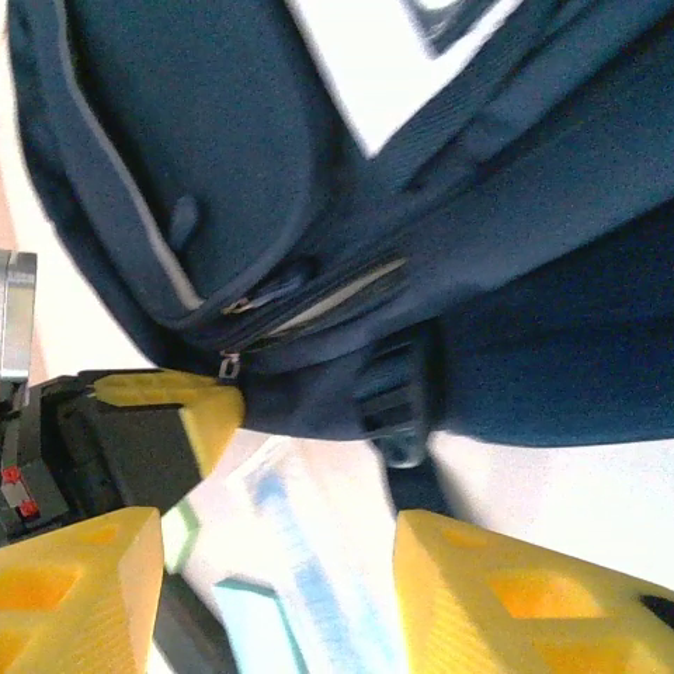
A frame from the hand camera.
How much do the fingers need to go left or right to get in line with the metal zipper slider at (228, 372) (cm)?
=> It's 2.2 centimetres to the left.
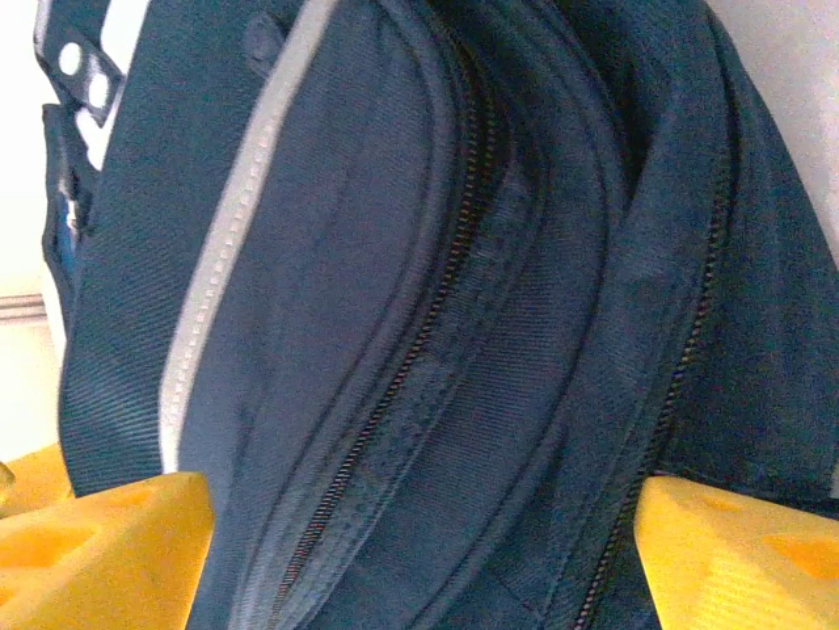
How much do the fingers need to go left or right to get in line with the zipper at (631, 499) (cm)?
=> It's 4.1 centimetres to the right.
